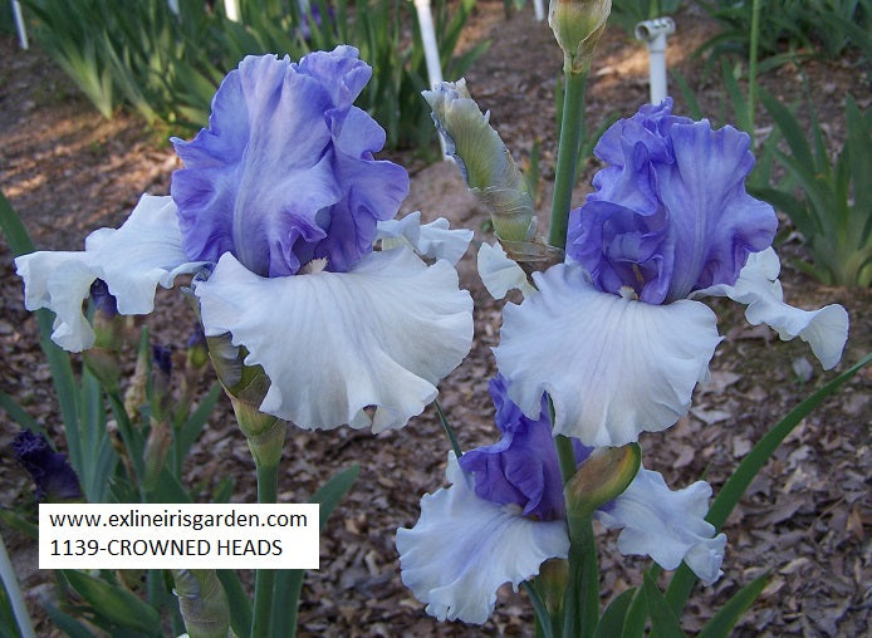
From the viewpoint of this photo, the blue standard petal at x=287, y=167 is 503 mm away.
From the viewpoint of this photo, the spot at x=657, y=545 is 559 mm away.
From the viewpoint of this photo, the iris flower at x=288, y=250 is 502 mm away.
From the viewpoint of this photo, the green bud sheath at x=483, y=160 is 507 mm away.
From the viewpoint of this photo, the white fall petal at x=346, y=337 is 471 mm away.
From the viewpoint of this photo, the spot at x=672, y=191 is 508 mm away.
